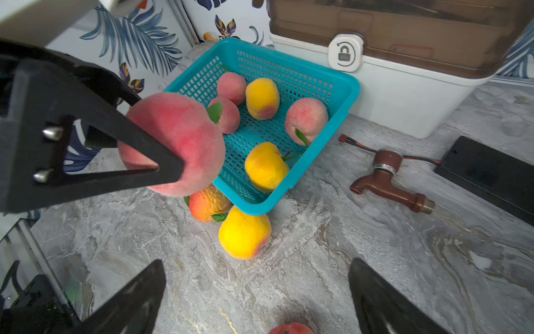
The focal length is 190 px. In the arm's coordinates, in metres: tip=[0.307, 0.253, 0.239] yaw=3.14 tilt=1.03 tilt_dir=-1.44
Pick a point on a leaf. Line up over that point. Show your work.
Leaf: at (299, 134)
Where the gripper would land: (291, 281)
Offset right in the image: about 0.036 m
Offset up in the image: about 0.211 m
Image right, in the arm's axes = (cos(yaw), sin(yaw)) = (cos(3.14), sin(3.14)) = (-1.000, 0.002)
Image up, in the arm's axes = (-sin(yaw), cos(yaw)) = (-0.002, -1.000)
Move = offset right * image right + offset up * image up = 0.036 * (-1.000, 0.002) + 0.211 * (-0.002, -1.000) = (-0.036, -0.211) m
Goal = tip + move = (0.307, 0.253) + (-0.036, -0.211) = (0.271, 0.042) m
Distance to move = sqrt((-0.036)^2 + (-0.211)^2) = 0.214 m
Lined up to begin with (within 0.02 m)? 0.214 >= 0.02, so no
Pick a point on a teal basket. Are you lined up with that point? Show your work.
Teal basket: at (303, 79)
Where the gripper would land: (291, 281)
Offset right in the image: about 0.055 m
Offset up in the image: about 0.307 m
Image right, in the arm's axes = (cos(yaw), sin(yaw)) = (cos(3.14), sin(3.14)) = (-1.000, 0.002)
Image up, in the arm's axes = (-sin(yaw), cos(yaw)) = (-0.002, -1.000)
Move = offset right * image right + offset up * image up = 0.055 * (-1.000, 0.002) + 0.307 * (-0.002, -1.000) = (-0.056, -0.307) m
Goal = tip + move = (0.307, 0.253) + (-0.056, -0.307) = (0.251, -0.054) m
Distance to move = sqrt((-0.056)^2 + (-0.307)^2) = 0.312 m
Lined up (within 0.02 m)? 0.312 >= 0.02, so no
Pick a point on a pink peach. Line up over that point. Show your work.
Pink peach: at (169, 115)
Where the gripper would land: (291, 281)
Offset right in the image: about -0.057 m
Offset up in the image: about 0.085 m
Image right, in the arm's axes = (cos(yaw), sin(yaw)) = (cos(3.14), sin(3.14)) = (-1.000, 0.002)
Image up, in the arm's axes = (-sin(yaw), cos(yaw)) = (-0.002, -1.000)
Move = offset right * image right + offset up * image up = -0.057 * (-1.000, 0.002) + 0.085 * (-0.002, -1.000) = (0.057, -0.085) m
Goal = tip + move = (0.307, 0.253) + (0.057, -0.085) = (0.364, 0.168) m
Distance to move = sqrt(0.057^2 + (-0.085)^2) = 0.102 m
Lined up to begin with (within 0.02 m)? 0.102 >= 0.02, so no
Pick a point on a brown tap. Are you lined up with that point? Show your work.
Brown tap: at (386, 162)
Where the gripper would land: (291, 281)
Offset right in the image: about 0.165 m
Offset up in the image: about 0.149 m
Image right, in the arm's axes = (cos(yaw), sin(yaw)) = (cos(3.14), sin(3.14)) = (-1.000, 0.002)
Image up, in the arm's axes = (-sin(yaw), cos(yaw)) = (-0.002, -1.000)
Move = offset right * image right + offset up * image up = 0.165 * (-1.000, 0.002) + 0.149 * (-0.002, -1.000) = (-0.165, -0.149) m
Goal = tip + move = (0.307, 0.253) + (-0.165, -0.149) = (0.142, 0.104) m
Distance to move = sqrt((-0.165)^2 + (-0.149)^2) = 0.222 m
Lined up (within 0.02 m)? 0.222 >= 0.02, so no
